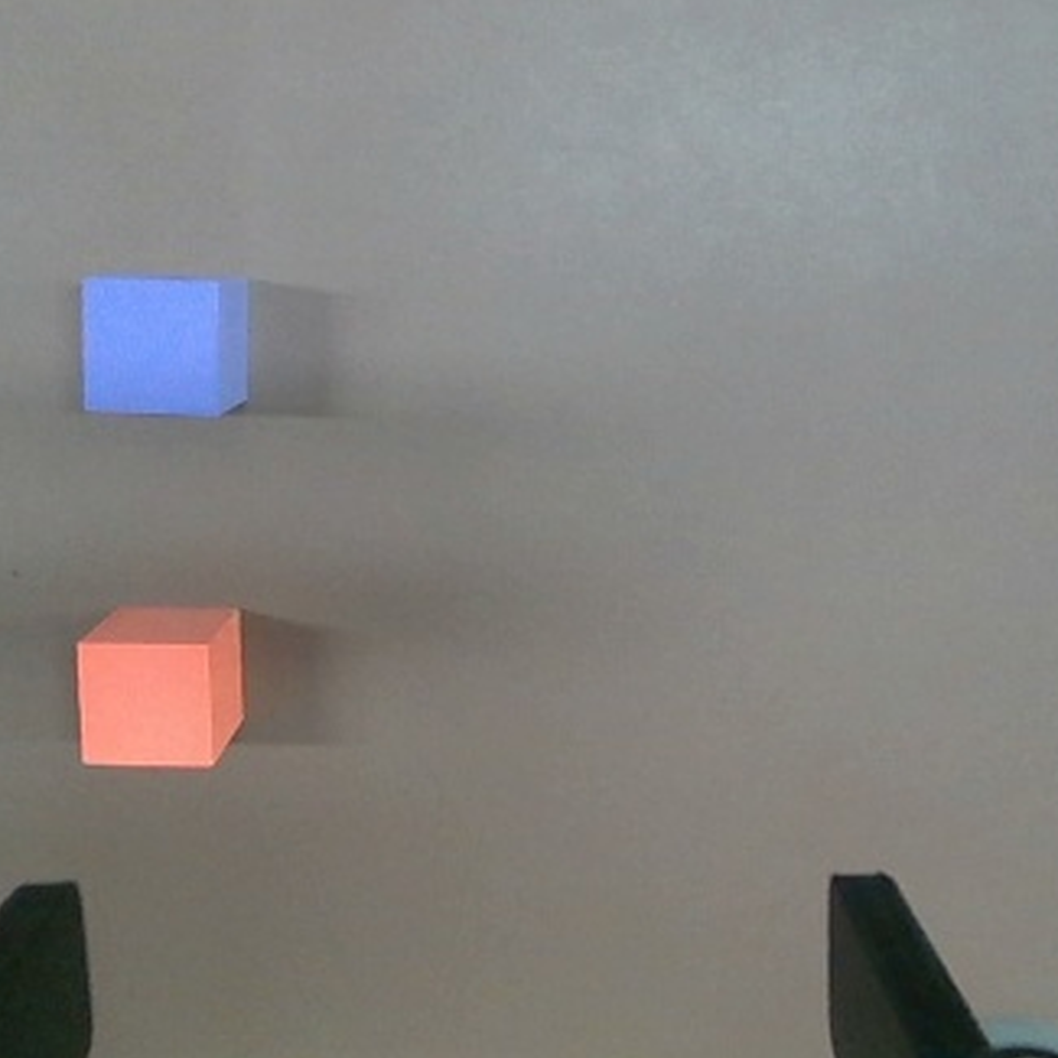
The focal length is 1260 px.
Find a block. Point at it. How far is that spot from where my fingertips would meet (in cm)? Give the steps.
Where the fingertips would meet: at (459, 900), depth ≈ 16.4 cm
Block: at (161, 672), depth ≈ 58.1 cm
Forward = object depth − fingertip depth = 58.1 − 16.4 = 41.7 cm
Right of the fingertips ≈ -16.5 cm
Down from the fingertips ≈ 4.7 cm
Distance = √(forward² + right² + down²) = √(41.7² + (-16.5)² + 4.7²) = 45.1 cm
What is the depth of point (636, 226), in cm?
60.3
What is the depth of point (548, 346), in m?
0.61
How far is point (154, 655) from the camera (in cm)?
58.0
